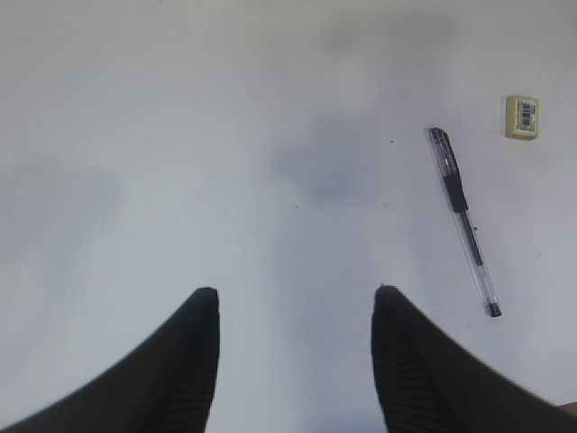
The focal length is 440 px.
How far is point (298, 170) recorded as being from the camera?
33.5 centimetres

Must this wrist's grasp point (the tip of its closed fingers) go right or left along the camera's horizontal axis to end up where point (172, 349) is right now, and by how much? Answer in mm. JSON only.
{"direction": "left", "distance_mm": 25}

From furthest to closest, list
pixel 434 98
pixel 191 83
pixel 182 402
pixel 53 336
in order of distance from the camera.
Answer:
1. pixel 434 98
2. pixel 191 83
3. pixel 53 336
4. pixel 182 402

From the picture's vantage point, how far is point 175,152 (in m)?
0.323

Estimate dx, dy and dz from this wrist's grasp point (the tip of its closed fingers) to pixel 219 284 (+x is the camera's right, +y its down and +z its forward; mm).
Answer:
(-51, 28, 196)

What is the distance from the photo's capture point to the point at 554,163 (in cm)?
36.9

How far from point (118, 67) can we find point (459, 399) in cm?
32.2

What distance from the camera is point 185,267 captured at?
0.315 m

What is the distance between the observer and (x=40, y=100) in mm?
313

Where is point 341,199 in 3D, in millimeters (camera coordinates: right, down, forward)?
(40, -1, 337)

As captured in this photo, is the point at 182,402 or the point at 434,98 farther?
the point at 434,98

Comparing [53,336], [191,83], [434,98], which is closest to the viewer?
[53,336]

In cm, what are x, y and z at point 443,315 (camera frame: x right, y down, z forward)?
(11.8, 8.6, 33.9)

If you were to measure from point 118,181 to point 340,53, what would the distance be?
0.194 meters

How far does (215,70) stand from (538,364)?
1.100ft

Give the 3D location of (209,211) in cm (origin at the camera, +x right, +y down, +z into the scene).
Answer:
(-5.7, 0.7, 32.2)

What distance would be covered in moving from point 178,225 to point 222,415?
0.135m

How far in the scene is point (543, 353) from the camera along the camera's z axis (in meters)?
0.348

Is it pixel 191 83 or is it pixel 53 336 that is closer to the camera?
pixel 53 336

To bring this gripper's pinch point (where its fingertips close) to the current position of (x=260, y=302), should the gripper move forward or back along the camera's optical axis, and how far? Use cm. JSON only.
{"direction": "forward", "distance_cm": 19.9}

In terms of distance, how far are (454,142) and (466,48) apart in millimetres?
82

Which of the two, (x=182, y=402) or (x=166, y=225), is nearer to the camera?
(x=182, y=402)

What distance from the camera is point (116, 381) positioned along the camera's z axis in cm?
7.6

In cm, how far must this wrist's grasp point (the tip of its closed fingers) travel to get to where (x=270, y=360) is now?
21.2

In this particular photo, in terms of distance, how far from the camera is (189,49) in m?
0.333

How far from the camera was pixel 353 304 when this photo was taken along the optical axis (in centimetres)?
33.0

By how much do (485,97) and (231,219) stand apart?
230 mm
